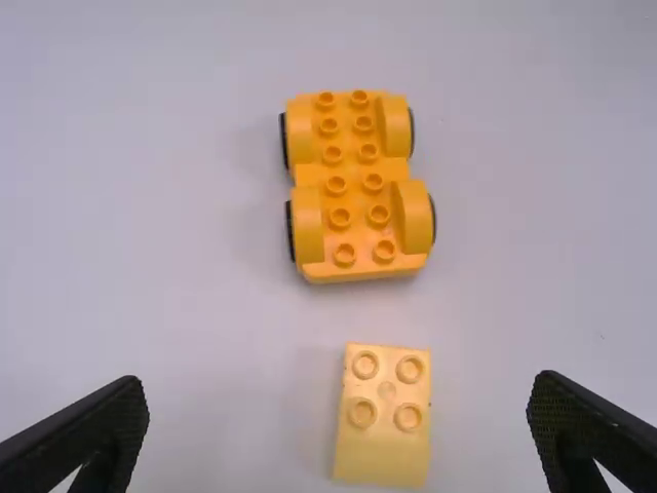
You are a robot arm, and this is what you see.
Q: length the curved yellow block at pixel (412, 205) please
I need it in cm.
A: 2.9 centimeters
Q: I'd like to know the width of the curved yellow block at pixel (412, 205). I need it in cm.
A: 1.5 centimeters
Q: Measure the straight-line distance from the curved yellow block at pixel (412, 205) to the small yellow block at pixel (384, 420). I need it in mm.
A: 79 millimeters
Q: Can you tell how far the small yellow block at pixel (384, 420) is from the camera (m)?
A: 0.135 meters
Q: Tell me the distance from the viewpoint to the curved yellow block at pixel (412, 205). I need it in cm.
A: 15.6 centimeters
